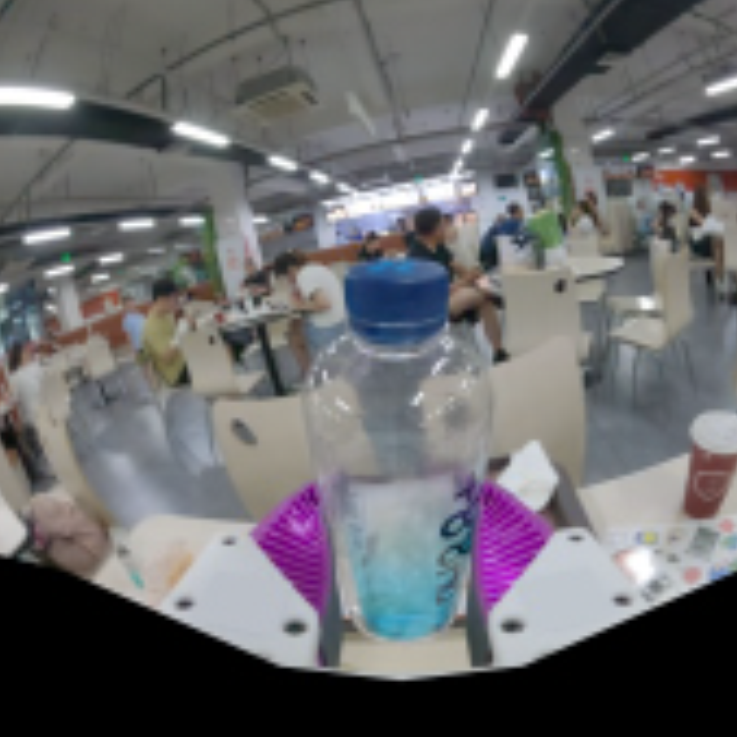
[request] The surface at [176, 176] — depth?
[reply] roughly 18.8 ft
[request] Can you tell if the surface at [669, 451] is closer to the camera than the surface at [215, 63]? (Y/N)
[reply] Y
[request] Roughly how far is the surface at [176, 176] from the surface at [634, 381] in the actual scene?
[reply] roughly 24.4 ft
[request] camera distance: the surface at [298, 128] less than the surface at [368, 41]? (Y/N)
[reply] N
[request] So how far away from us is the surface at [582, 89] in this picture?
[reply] roughly 13.8 ft
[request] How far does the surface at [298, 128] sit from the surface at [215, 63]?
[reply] roughly 8.5 ft
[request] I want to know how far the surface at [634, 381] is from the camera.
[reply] roughly 6.8 ft
